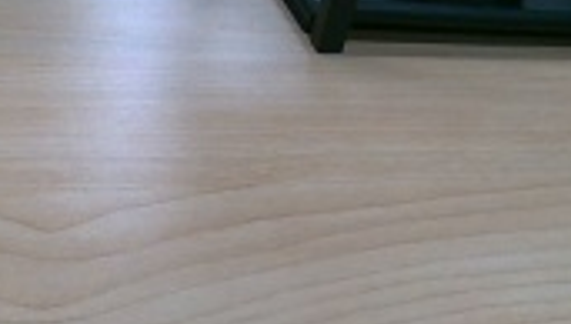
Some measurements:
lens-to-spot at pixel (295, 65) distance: 10.3 inches.
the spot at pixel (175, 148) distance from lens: 8.2 inches.
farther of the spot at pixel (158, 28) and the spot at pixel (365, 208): The spot at pixel (158, 28).
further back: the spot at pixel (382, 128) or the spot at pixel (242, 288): The spot at pixel (382, 128).
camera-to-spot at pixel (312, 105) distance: 9.5 inches.
